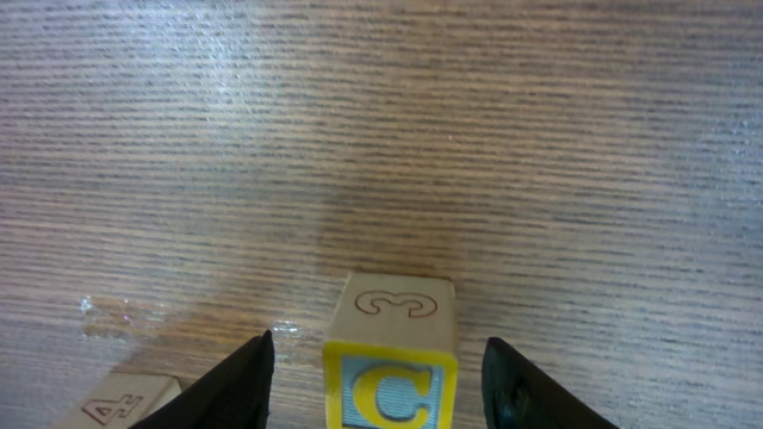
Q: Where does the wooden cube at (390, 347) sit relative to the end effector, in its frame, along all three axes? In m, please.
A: Right: 0.003 m, up: 0.011 m, back: 0.009 m
